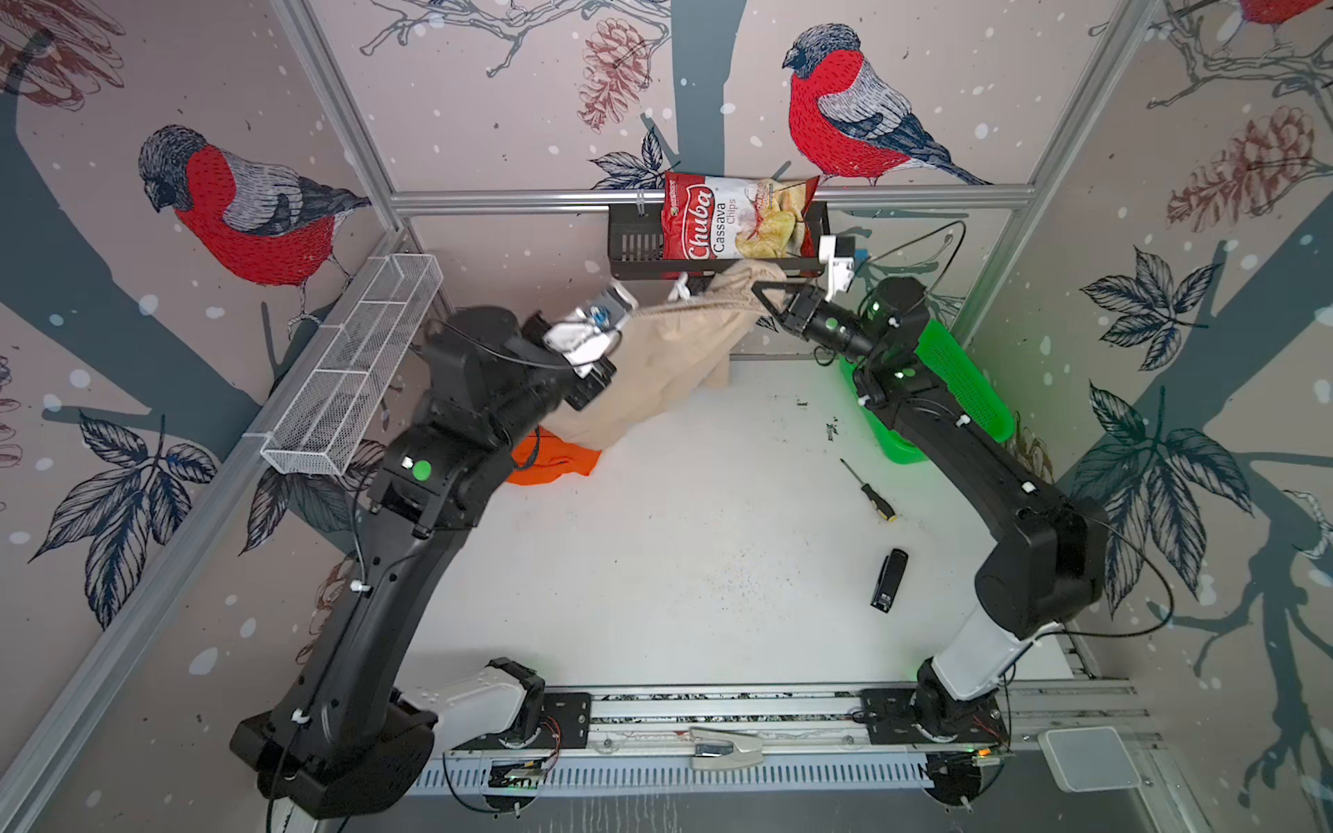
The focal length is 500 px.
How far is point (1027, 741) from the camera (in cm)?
73.1
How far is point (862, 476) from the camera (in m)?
1.011
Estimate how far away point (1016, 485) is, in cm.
49.3
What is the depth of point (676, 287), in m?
0.659
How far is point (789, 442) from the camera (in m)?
1.080
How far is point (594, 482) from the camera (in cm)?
100.8
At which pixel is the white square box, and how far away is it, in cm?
(1079, 765), 69.4 cm
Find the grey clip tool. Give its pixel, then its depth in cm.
(714, 749), 70.6 cm
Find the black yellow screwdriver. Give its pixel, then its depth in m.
(882, 509), 0.959 m
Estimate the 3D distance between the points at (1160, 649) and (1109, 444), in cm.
30.4
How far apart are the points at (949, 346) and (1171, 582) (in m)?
0.597
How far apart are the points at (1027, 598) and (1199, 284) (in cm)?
51.6
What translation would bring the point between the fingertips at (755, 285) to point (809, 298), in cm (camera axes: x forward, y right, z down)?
-7.1, 6.0, 3.3
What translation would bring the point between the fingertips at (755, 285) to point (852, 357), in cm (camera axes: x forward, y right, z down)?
-5.7, 12.0, 10.9
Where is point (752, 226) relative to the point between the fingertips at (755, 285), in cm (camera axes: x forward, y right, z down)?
16.4, 2.0, -14.2
